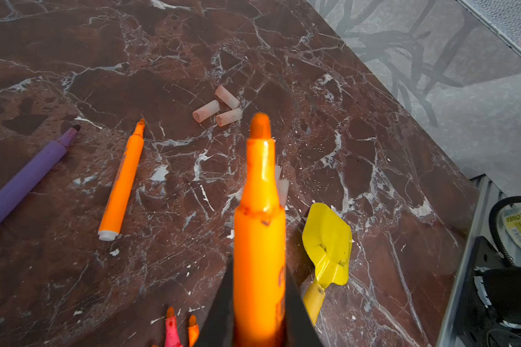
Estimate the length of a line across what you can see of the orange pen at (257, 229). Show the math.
Physical span ≈ 1.5 cm
Edges: (234, 229), (286, 230)
Apparent span = √((286 − 234)² + (230 − 229)²) = 52 px
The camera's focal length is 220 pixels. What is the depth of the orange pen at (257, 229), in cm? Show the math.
Distance = focal length × physical span ÷ apparent span = 220 × 1.5 ÷ 52 = 6.3 cm
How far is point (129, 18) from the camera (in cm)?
33.5
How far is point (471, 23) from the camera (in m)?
0.477
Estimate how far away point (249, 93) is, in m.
0.358
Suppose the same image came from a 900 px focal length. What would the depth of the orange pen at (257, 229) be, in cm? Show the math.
Distance = focal length × physical span ÷ apparent span = 900 × 1.5 ÷ 52 = 26.0 cm
